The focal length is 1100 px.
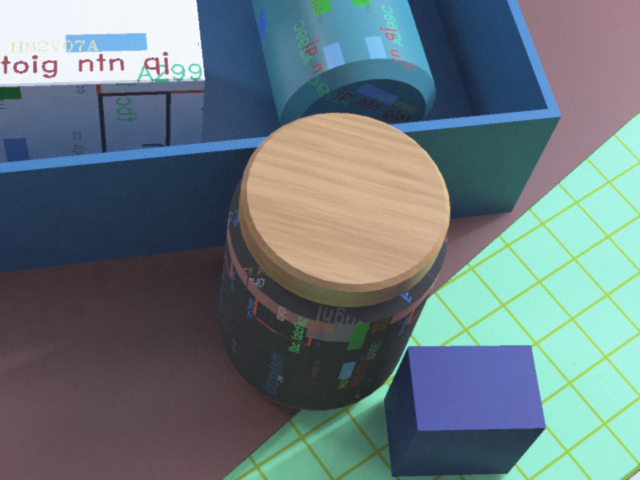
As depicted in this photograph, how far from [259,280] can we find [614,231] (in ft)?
0.70

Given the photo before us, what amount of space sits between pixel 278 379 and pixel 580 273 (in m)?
0.16

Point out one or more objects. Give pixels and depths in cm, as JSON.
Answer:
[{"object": "block", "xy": [462, 410], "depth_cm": 40.8}]

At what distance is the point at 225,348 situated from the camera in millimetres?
453

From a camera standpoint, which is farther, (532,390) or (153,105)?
(153,105)

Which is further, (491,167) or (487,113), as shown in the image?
(487,113)

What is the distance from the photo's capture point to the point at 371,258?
371mm

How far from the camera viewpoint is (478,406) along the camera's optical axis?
0.41 meters

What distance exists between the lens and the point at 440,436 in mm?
409

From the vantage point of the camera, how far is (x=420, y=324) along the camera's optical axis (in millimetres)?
484

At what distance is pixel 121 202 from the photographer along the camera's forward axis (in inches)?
17.33

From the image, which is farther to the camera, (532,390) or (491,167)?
(491,167)

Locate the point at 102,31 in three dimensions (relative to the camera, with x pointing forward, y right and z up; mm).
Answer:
(441, -87, 84)

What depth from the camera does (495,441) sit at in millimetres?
418

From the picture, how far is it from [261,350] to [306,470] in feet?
0.20

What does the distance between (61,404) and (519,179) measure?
220mm

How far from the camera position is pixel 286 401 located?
1.456 ft

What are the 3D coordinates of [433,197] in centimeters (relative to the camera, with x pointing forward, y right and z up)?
(38.6, 4.0, 1.5)
